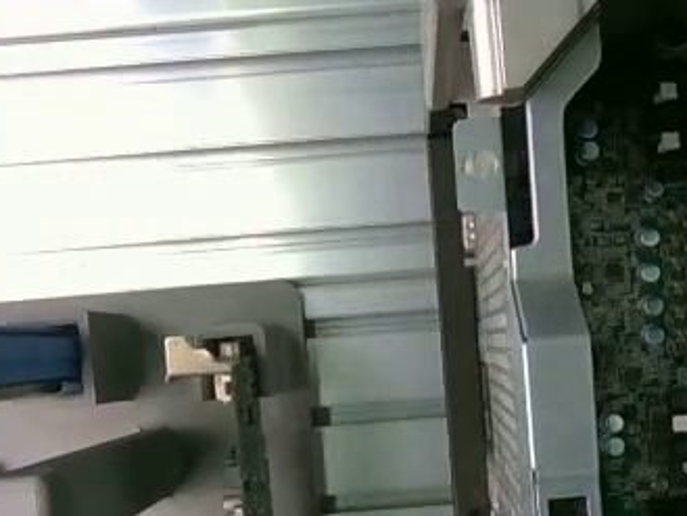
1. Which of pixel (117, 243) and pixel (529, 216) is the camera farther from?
pixel (117, 243)
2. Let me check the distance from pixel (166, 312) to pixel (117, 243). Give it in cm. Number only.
3.9
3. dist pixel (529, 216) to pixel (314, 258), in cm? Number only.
17.1
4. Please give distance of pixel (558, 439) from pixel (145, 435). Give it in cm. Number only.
21.1
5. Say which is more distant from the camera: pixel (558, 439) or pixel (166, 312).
pixel (166, 312)
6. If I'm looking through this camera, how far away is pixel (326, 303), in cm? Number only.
37.5
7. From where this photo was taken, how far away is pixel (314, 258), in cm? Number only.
37.7
